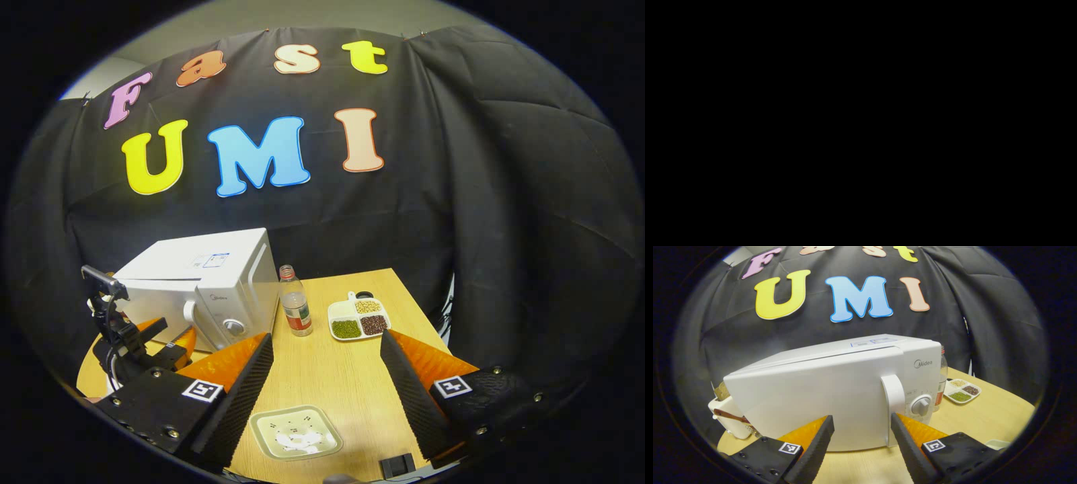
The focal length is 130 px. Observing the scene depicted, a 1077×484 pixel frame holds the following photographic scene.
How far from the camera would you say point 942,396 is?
13.44 inches

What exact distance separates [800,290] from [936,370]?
735 mm

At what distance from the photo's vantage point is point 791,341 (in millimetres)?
544

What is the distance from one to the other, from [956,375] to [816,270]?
3.505ft

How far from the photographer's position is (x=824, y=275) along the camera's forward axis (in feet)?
1.730

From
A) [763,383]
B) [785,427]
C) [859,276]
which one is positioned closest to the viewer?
[763,383]

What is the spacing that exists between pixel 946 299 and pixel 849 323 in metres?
0.864

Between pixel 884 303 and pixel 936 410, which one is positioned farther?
pixel 884 303

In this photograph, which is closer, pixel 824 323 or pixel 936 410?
pixel 936 410

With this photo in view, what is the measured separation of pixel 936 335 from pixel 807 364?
2.928 ft

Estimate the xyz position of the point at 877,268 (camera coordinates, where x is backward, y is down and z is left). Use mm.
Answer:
(-604, -748, -98)

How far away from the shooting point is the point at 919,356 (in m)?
0.178

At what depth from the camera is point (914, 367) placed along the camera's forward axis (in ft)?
0.600

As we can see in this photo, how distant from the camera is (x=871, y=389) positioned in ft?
0.557

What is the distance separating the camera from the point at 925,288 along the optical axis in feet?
2.351

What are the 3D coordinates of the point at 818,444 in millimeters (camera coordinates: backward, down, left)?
(-83, 79, 39)

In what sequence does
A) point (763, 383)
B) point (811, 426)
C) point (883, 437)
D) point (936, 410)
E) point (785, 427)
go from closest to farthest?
point (811, 426), point (763, 383), point (785, 427), point (883, 437), point (936, 410)

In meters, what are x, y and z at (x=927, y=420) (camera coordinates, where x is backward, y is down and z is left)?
(-0.241, 0.147, -0.148)

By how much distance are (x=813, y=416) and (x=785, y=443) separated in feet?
0.356

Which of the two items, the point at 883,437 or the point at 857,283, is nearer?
the point at 883,437

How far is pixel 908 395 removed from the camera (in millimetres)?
200

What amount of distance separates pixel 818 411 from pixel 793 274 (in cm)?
83.2

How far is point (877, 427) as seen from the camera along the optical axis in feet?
0.653
